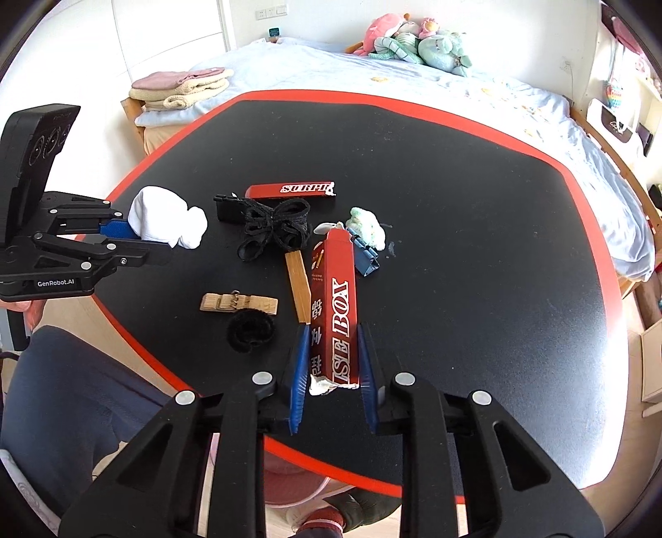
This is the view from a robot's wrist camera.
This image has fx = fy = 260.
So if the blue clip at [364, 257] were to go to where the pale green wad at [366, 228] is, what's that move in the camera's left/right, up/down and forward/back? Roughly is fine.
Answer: Right by 0 cm; up by 2 cm; forward by 1 cm
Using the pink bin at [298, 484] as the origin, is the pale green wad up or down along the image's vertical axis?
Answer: Up
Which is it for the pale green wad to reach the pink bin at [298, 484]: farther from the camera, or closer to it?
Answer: Farther
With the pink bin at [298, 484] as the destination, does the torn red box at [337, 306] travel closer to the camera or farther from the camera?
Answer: Farther
